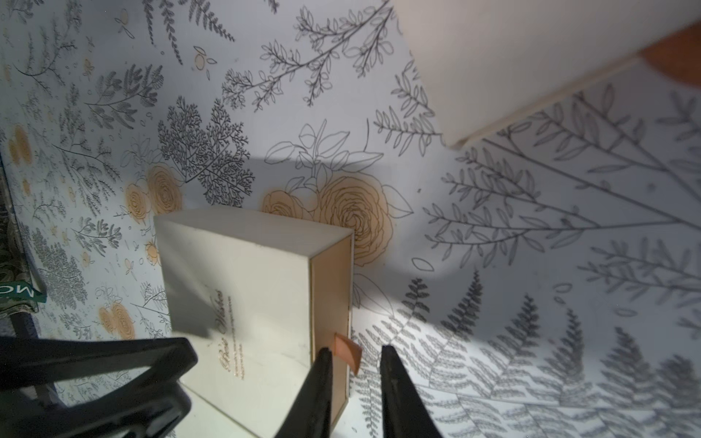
Q1. Determine the additional camera distance of the spot at (124,290) over the spot at (123,172). Report lengths in cm. A rough figure will do.
A1. The spot at (124,290) sits 4 cm further back.

Q2. What's the distance from my viewpoint to the spot at (577,307), in cm? A rough figure will do.
A2. The spot at (577,307) sits about 8 cm away.

Q3. Of the spot at (482,219) and the spot at (207,291), which one is farther from the camera?
A3. The spot at (207,291) is farther.

Q4. Along the viewing direction, how far away is the spot at (585,144), in cm? A rough figure will do.
A4. Close to 7 cm.

Q5. What's the range from the camera to the spot at (221,230), in cm? A rough figure will do.
A5. Its depth is about 10 cm.

